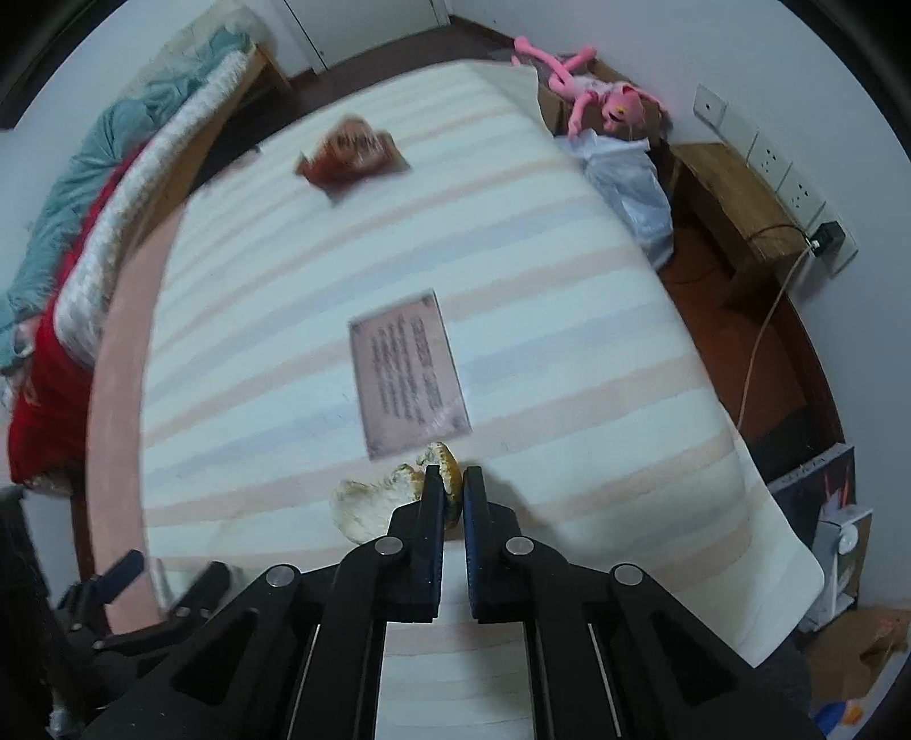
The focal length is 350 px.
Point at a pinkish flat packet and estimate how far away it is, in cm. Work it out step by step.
Position in the image: (407, 373)
Edges: (355, 387), (453, 361)
Apparent span = sqrt((453 - 355)^2 + (387 - 361)^2) = 101 px
True span: about 5.0 cm
Distance = focal length * true span / apparent span = 350 * 5.0 / 101 = 17.3 cm
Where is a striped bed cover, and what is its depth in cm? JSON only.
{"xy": [569, 353], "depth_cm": 14.8}
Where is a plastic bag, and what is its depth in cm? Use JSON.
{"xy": [626, 182], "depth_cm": 54.0}
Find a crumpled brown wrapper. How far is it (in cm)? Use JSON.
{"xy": [350, 153], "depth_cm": 19.6}
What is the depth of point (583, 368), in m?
0.145
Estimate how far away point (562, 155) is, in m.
0.186
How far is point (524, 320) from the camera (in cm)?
15.7
